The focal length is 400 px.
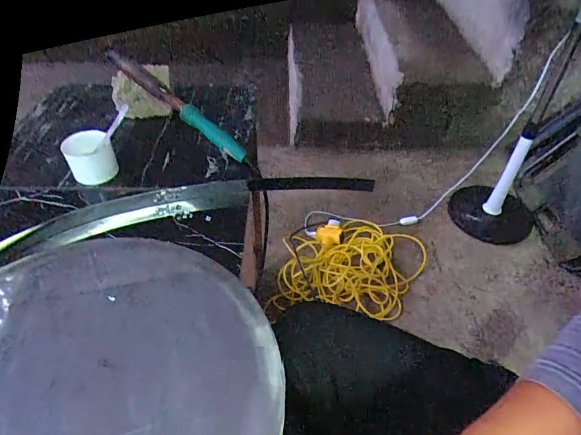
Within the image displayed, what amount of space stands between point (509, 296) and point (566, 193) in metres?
0.498

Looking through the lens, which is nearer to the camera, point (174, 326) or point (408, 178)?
point (174, 326)

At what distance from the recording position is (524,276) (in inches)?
49.26

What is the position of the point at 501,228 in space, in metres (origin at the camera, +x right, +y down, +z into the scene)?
(0.733, 0.038, 1.407)

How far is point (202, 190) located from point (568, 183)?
1.387 metres

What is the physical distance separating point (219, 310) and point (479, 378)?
31.0cm

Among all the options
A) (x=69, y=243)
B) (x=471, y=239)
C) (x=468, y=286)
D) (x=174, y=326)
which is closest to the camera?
(x=174, y=326)

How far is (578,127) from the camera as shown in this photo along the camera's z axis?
4.749ft

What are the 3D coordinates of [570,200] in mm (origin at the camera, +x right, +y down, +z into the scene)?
(977, -59, 1409)

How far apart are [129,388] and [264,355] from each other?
0.132 metres

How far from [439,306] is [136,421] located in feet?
3.257

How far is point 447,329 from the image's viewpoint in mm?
1125

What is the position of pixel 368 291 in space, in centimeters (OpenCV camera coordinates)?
(22.6, 21.4, 117.1)

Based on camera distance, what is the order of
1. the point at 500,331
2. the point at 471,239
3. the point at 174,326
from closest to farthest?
1. the point at 174,326
2. the point at 500,331
3. the point at 471,239

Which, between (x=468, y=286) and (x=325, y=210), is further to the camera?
(x=325, y=210)

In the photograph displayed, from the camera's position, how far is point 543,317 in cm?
115.4

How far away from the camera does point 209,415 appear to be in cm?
37.0

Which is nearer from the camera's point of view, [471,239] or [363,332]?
[363,332]

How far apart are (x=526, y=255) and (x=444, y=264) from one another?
1.007 ft

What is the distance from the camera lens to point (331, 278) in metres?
1.144

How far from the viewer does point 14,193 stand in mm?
578

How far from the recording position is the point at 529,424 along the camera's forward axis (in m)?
0.305

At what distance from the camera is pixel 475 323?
114.0cm
